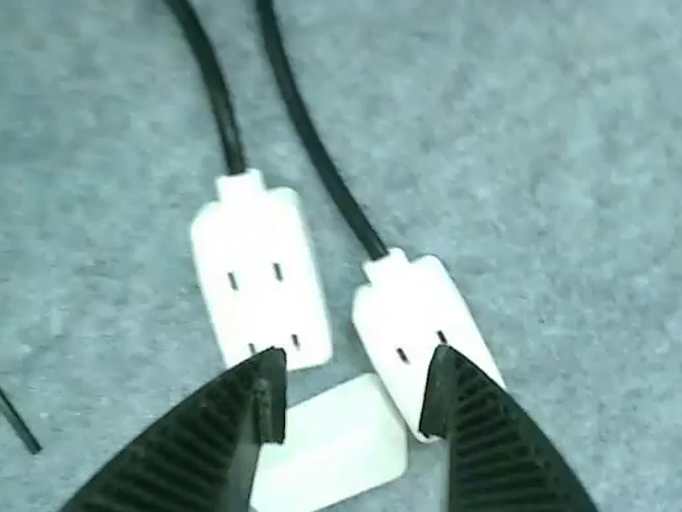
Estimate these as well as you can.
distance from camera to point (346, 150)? Maybe 0.159m.
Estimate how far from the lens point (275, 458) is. It's roughly 0.171m from the lens.
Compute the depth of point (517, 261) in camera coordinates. 0.171m or so.
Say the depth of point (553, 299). 0.176m or so.
